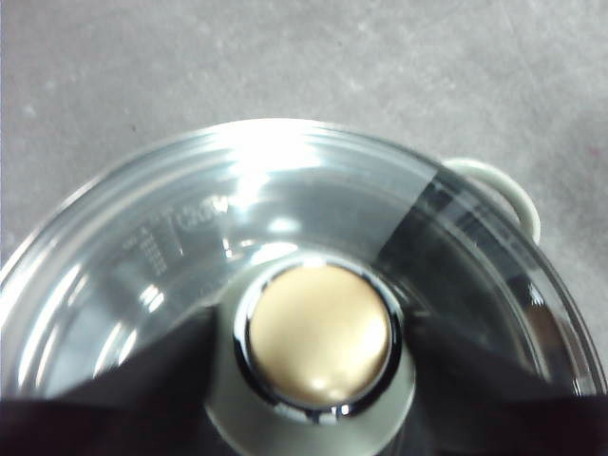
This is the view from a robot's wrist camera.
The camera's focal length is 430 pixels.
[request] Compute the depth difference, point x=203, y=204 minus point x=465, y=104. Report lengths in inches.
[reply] -8.9 inches
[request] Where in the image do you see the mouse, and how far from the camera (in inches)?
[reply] I'd need a view that shows the mouse, and this one doesn't.
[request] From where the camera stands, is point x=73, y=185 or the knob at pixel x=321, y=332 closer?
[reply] the knob at pixel x=321, y=332
